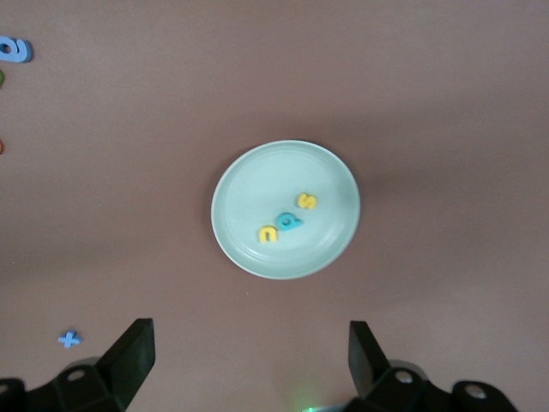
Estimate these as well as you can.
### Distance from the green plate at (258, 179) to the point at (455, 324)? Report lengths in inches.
It comes to 17.3 inches.

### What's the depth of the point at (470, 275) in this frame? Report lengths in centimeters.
About 54.4 centimeters from the camera.

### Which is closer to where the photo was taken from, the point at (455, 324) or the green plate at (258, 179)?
The closer one is the green plate at (258, 179).

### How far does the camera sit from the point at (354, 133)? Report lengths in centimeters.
It's 43.9 centimeters away.

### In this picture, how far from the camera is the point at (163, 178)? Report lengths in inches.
It's about 17.1 inches away.

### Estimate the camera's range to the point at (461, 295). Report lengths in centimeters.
Somewhere near 55.9 centimeters.

